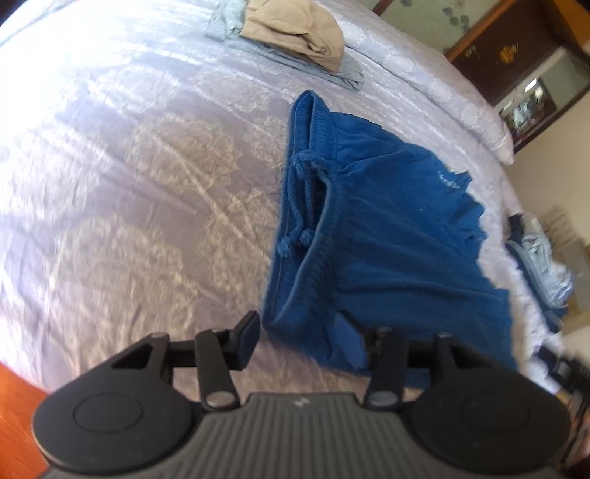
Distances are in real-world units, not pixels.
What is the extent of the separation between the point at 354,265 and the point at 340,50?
405mm

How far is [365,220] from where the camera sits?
0.244 meters

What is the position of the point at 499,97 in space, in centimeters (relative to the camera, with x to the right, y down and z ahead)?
(203.3, -161.6, 193.5)

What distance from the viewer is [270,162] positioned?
0.825ft

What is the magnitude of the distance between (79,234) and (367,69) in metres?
0.754

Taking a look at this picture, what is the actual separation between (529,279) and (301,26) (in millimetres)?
742

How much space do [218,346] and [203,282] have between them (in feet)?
0.288

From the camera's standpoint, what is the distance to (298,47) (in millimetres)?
330

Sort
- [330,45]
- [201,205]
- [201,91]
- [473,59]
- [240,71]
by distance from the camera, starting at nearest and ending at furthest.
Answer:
1. [201,205]
2. [201,91]
3. [240,71]
4. [330,45]
5. [473,59]

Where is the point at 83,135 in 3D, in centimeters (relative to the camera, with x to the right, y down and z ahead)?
(-18.3, -9.9, 16.0)

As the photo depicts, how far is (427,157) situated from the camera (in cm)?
40.2

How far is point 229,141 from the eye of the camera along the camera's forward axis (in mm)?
237

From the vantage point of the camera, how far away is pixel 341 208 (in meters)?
0.231

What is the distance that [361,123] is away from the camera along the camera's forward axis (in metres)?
0.335

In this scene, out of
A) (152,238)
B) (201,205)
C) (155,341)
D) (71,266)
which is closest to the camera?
(155,341)

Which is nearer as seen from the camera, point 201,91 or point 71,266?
point 71,266

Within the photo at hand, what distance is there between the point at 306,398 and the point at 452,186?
470 mm

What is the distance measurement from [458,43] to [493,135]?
1360mm

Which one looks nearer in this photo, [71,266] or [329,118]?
[71,266]

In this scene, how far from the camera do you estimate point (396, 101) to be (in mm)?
573

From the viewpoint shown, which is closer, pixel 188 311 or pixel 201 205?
pixel 188 311

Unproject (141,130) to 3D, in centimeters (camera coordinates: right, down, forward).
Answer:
(-14.0, -10.8, 19.3)

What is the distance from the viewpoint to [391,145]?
13.78 inches
